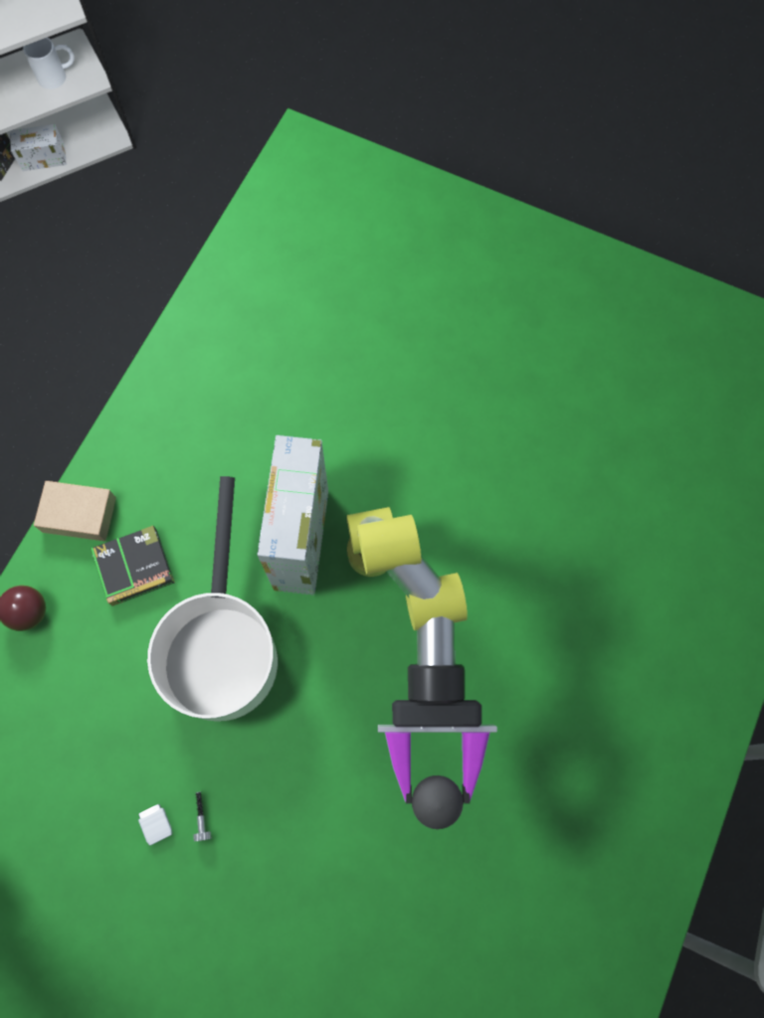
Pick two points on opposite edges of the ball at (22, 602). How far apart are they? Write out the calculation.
Real span ≈ 6.4 cm
Opposite edges: (22, 586), (22, 630)
Apparent span = 630 - 586 = 44 px
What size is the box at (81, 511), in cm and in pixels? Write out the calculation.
Real span ≈ 10.6 cm
Opposite edges: (38, 505), (110, 516)
Apparent span = √((110 - 38)² + (516 - 505)²) = 73 px
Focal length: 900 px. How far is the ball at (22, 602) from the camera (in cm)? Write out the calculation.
Depth = focal length · real span / apparent span = 900 · 6.4 / 44 = 130.9 cm
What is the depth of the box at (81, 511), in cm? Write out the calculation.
Depth = focal length · real span / apparent span = 900 · 10.6 / 73 = 130.7 cm
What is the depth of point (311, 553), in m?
1.236
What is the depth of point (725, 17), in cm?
263.0
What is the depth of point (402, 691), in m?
1.314
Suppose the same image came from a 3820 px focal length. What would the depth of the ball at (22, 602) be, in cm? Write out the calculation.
Depth = focal length · real span / apparent span = 3820 · 6.4 / 44 = 555.6 cm
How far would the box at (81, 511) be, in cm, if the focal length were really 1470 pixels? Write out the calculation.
Depth = focal length · real span / apparent span = 1470 · 10.6 / 73 = 213.5 cm
